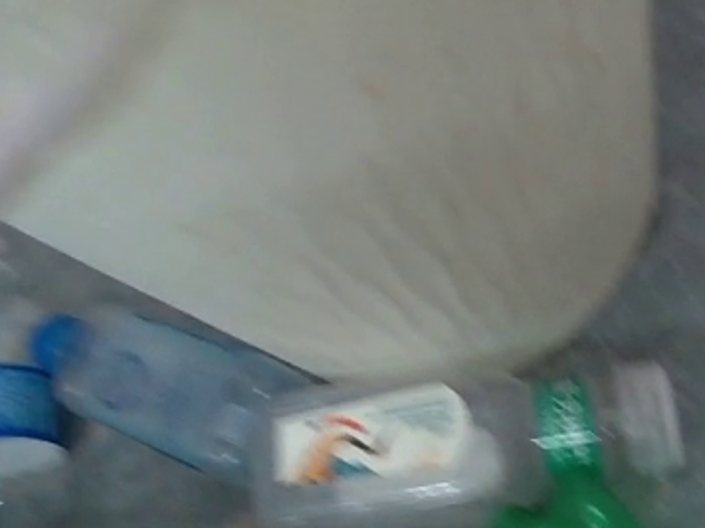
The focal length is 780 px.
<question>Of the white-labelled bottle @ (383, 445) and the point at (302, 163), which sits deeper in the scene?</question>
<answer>The white-labelled bottle @ (383, 445) lies farther out.</answer>
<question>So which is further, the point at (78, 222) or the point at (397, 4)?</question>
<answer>The point at (78, 222) is more distant.</answer>
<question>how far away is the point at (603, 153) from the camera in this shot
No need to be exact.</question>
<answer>It's 10 inches away.</answer>
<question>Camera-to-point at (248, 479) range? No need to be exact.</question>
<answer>It's 13 inches away.</answer>
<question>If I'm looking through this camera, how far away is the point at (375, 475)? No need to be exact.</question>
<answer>11 inches.</answer>
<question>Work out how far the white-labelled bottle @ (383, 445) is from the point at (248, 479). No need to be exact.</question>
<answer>3 inches</answer>
